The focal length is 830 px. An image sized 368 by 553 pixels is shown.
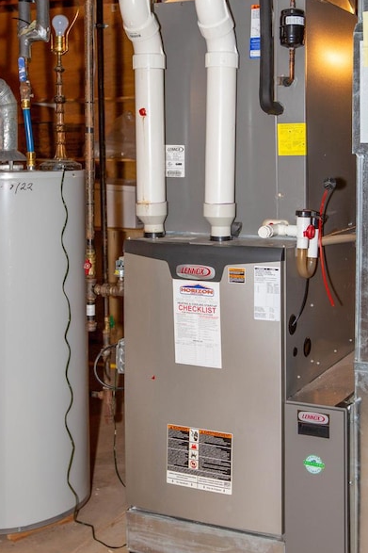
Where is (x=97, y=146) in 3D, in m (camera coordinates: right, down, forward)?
(-0.53, -0.79, 5.04)

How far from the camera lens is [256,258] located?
2.61 meters

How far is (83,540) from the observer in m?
3.27

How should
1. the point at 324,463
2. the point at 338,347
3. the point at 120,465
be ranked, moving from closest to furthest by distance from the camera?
the point at 324,463
the point at 338,347
the point at 120,465

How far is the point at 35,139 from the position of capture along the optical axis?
5826mm

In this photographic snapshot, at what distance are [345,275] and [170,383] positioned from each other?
2.76 ft

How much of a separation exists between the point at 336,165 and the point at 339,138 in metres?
0.10

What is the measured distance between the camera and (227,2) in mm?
2828

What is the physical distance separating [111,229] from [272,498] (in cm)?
294

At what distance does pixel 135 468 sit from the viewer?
2.95 meters

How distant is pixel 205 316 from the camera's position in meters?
2.73

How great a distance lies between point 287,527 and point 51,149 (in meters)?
3.77

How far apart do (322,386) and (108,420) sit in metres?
2.02

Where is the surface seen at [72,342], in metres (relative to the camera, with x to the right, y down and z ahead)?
(-0.44, 0.26, 3.30)

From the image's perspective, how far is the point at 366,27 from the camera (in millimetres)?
2494

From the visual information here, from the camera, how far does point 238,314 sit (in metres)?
2.66

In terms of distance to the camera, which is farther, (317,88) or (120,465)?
(120,465)

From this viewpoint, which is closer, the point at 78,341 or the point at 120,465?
the point at 78,341

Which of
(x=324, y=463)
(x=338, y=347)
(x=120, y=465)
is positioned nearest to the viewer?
(x=324, y=463)

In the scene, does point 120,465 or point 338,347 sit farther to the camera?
point 120,465

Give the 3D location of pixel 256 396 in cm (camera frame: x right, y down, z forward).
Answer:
(23, 38, 267)

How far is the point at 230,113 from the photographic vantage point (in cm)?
272

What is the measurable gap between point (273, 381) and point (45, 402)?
3.28 ft
